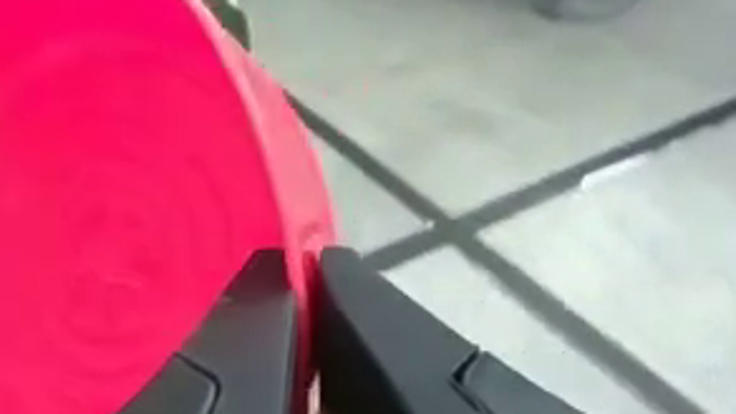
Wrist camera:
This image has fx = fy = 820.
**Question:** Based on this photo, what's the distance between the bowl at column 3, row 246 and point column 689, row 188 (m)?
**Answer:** 2.23 meters

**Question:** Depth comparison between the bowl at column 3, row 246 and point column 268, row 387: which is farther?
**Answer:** the bowl at column 3, row 246

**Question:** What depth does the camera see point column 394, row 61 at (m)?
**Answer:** 2.59 meters

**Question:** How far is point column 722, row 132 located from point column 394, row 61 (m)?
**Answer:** 0.94 meters

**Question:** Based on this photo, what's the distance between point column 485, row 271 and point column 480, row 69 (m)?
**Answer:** 0.91 meters

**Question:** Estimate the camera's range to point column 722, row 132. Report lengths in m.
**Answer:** 2.45 meters

